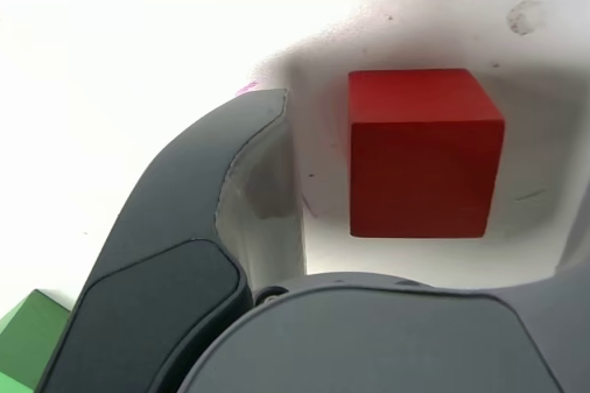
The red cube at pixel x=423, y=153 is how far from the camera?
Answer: The camera is 4.9 in from the red cube at pixel x=423, y=153.
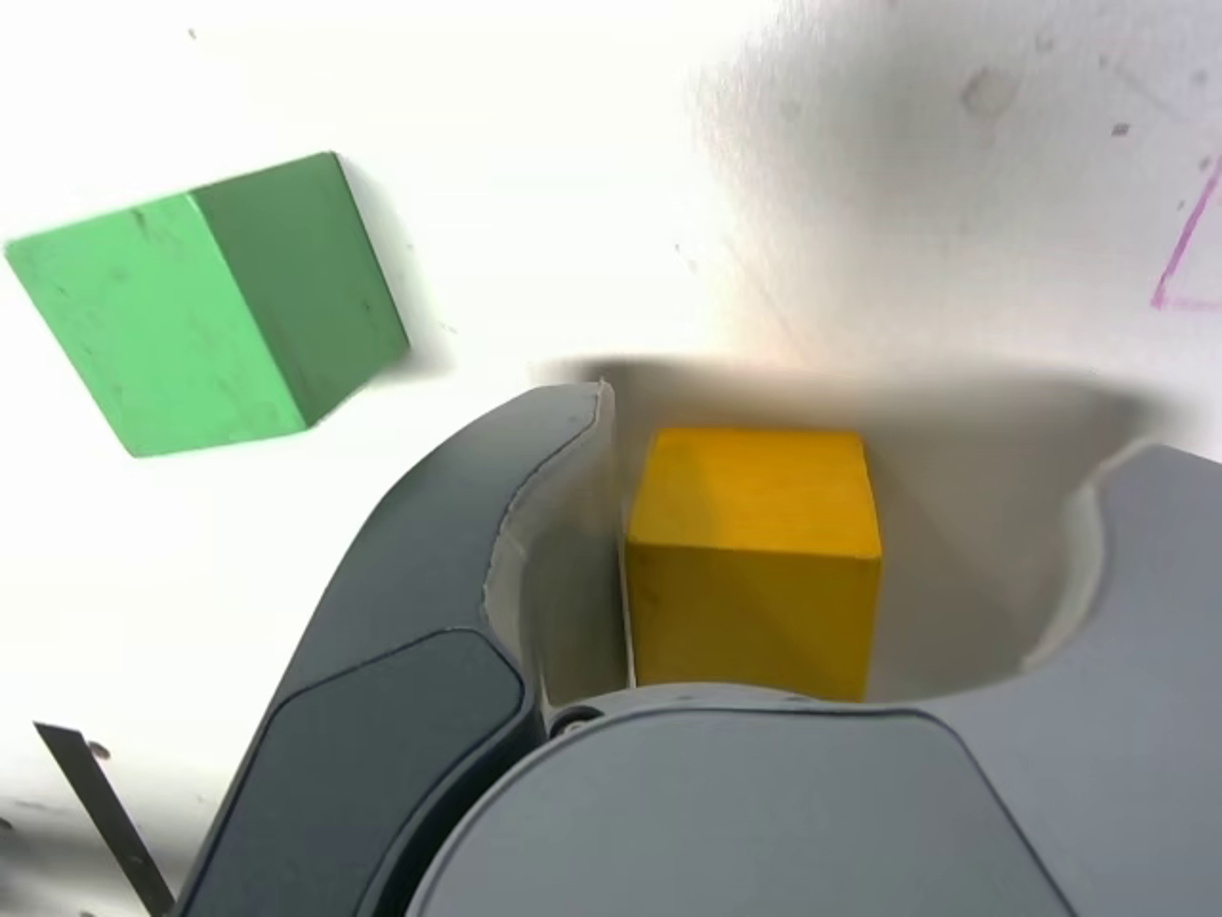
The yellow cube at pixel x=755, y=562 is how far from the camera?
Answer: The camera is 4.6 in from the yellow cube at pixel x=755, y=562.
